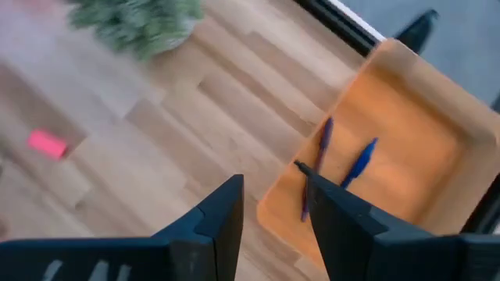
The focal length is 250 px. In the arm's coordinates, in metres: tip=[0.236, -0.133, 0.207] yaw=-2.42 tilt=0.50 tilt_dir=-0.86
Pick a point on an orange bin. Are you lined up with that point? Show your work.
Orange bin: pixel (437, 148)
Going straight down, the gripper lands at: (262, 179)
Offset right in the image ≈ 0.237 m
Offset up in the image ≈ 0.043 m
Image right, in the arm's axes = (cos(yaw), sin(yaw)) = (cos(-2.42), sin(-2.42)) = (-0.751, -0.661)
Image up, in the arm's axes = (-sin(yaw), cos(yaw)) = (0.661, -0.751)
Move = offset right × image right + offset up × image up = 0.237 × (-0.751, -0.661) + 0.043 × (0.661, -0.751) = (-0.150, -0.189) m
Target = tip + move = (0.236, -0.133) + (-0.150, -0.189) = (0.086, -0.322) m
Distance to move = √((-0.150)² + (-0.189)²) = 0.241 m
Lined up (within 0.02 m)? 0.241 ≥ 0.02, so no
